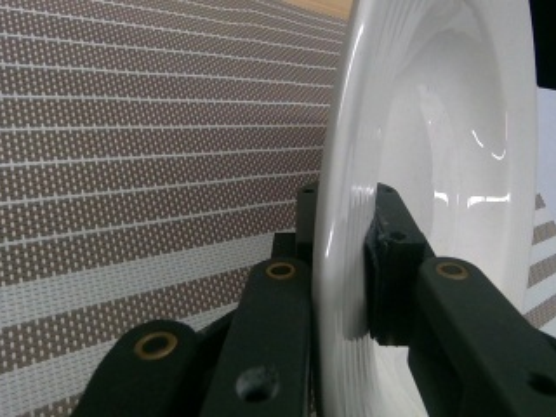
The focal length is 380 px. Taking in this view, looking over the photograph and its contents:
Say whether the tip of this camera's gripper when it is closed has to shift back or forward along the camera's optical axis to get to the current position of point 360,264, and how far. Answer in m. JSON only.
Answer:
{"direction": "back", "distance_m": 0.029}

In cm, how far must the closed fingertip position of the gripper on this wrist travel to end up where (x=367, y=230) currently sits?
2.7

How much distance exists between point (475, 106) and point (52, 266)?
0.186 m

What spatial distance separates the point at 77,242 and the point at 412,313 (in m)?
0.103

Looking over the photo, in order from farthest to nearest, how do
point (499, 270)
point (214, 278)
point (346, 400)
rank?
point (499, 270), point (214, 278), point (346, 400)

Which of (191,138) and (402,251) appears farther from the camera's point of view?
(191,138)

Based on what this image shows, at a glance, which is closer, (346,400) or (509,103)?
(346,400)

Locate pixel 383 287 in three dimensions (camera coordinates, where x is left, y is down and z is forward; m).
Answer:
(-0.022, 0.017, 0.078)

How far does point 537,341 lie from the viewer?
2.11 inches

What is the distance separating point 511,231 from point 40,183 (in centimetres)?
21.5

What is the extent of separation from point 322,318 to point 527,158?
0.594 feet

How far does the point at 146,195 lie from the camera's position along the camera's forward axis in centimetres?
14.0

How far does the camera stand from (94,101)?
146mm

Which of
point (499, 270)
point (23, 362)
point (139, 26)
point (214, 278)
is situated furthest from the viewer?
point (499, 270)

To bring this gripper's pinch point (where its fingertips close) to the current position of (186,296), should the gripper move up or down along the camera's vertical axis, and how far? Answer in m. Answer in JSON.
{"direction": "down", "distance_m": 0.028}

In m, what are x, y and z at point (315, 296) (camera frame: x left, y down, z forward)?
(-0.007, 0.017, 0.073)

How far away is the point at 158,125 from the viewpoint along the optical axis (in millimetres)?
154

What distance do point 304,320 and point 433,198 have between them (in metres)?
0.136

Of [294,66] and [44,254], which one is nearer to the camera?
[44,254]

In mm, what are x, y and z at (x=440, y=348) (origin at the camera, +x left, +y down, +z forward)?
(-29, 25, 65)

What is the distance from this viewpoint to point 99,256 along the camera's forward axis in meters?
0.125

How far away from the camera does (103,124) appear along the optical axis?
0.144 meters

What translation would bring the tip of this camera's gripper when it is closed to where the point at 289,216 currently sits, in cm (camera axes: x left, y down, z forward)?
(1.3, 0.1, 5.4)

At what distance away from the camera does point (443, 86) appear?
6.55 inches

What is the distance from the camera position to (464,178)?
0.186 meters

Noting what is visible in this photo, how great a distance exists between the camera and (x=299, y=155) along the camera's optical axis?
7.18 inches

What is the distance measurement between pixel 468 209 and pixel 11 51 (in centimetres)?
20.7
